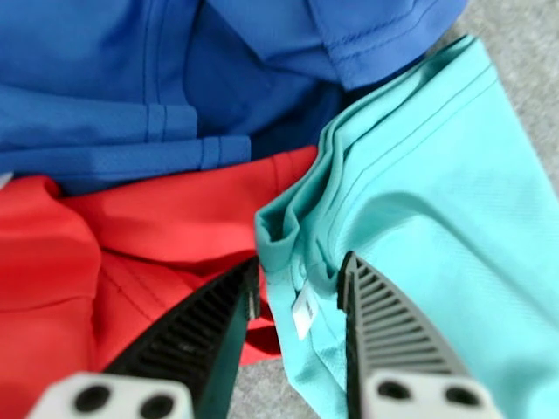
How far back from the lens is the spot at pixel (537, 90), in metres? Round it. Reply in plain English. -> The spot at pixel (537, 90) appears at a camera distance of 0.18 metres.
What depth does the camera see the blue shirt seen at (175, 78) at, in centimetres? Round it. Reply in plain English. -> The range from the camera to the blue shirt seen at (175, 78) is 15 centimetres.
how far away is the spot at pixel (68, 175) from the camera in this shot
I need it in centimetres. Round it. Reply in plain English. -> The depth of the spot at pixel (68, 175) is 12 centimetres.
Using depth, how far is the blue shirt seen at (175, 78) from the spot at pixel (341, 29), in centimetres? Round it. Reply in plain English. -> The 3D distance between the blue shirt seen at (175, 78) and the spot at pixel (341, 29) comes to 7 centimetres.
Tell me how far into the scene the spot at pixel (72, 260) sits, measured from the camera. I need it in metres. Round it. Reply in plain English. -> The spot at pixel (72, 260) sits 0.12 metres from the camera.
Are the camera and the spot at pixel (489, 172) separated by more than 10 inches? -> no
